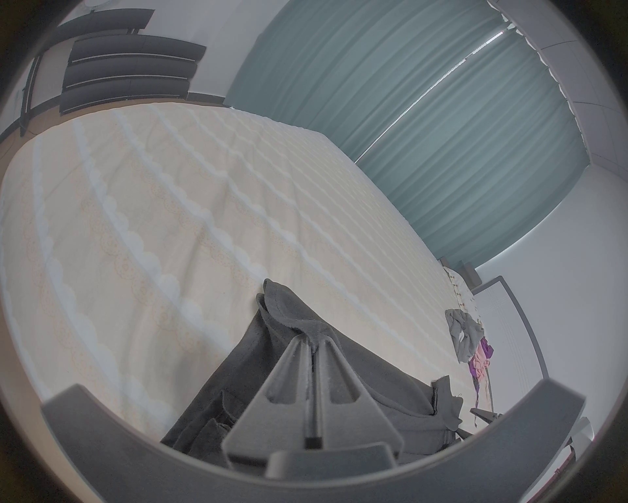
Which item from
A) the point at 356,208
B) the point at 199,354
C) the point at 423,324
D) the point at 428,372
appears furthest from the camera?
the point at 356,208

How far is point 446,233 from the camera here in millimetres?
1407

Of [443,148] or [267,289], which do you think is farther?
[443,148]

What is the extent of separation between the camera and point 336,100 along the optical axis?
3.731 ft

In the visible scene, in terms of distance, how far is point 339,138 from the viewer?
1.306 meters

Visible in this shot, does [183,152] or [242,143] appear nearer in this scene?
[183,152]

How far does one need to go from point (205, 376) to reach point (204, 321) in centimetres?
4.4

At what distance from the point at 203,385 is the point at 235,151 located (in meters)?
0.357

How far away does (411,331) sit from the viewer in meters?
0.325

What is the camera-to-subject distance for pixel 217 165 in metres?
0.230

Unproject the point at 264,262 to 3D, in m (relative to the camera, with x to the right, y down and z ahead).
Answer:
(-0.055, 0.011, 0.193)

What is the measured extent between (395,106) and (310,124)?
2.467ft

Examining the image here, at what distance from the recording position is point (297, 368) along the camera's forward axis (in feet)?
0.201

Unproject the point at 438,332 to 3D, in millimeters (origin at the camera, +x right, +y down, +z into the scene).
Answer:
(402, 256, 432)

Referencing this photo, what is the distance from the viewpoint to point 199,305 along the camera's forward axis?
0.406 feet

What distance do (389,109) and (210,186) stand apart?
1.554 metres

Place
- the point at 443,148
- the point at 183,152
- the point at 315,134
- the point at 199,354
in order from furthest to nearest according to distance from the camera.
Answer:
the point at 443,148 → the point at 315,134 → the point at 183,152 → the point at 199,354

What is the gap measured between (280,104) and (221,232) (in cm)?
181.1

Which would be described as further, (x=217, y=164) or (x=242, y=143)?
(x=242, y=143)

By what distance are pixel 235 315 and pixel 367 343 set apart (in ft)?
0.615

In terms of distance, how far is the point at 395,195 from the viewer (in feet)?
4.589

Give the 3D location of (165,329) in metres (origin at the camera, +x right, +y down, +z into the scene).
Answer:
(-0.111, 0.058, 0.096)

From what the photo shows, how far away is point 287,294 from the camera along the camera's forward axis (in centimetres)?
17.5
